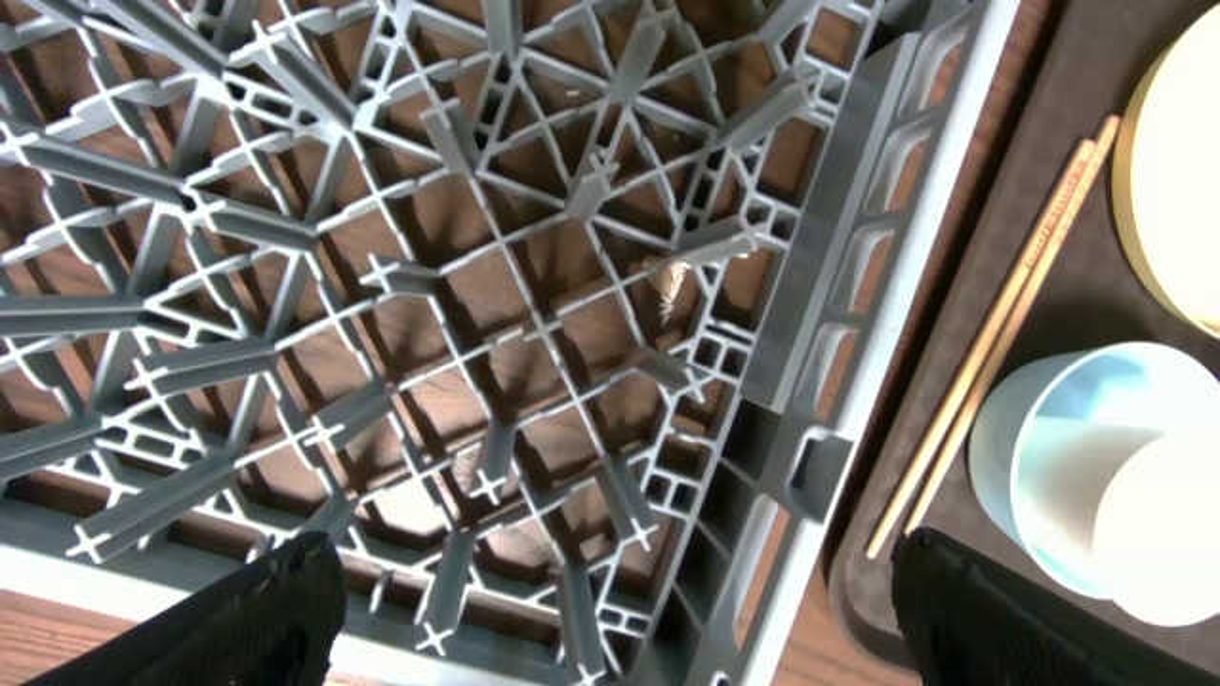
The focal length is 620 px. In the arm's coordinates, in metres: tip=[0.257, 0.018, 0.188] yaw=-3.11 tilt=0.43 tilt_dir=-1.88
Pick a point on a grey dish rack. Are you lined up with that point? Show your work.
Grey dish rack: pixel (793, 368)
Spot straight below the gripper: (546, 393)
Offset right in the picture ≈ 0.098 m
Offset up in the picture ≈ 0.016 m
Picture right, in the arm's axes = (cos(yaw), sin(yaw)) = (cos(-3.11), sin(-3.11)) = (-1.000, -0.032)
Picture up, in the arm's axes = (-sin(yaw), cos(yaw)) = (0.032, -1.000)
Move = offset right × picture right + offset up × picture up = 0.098 × (-1.000, -0.032) + 0.016 × (0.032, -1.000) = (-0.097, -0.019) m
New position = tip + move = (0.257, 0.018) + (-0.097, -0.019) = (0.160, -0.001) m
Length of the move = √((-0.097)² + (-0.019)²) = 0.099 m
Lined up (within 0.02 m)? 0.099 ≥ 0.02, so no
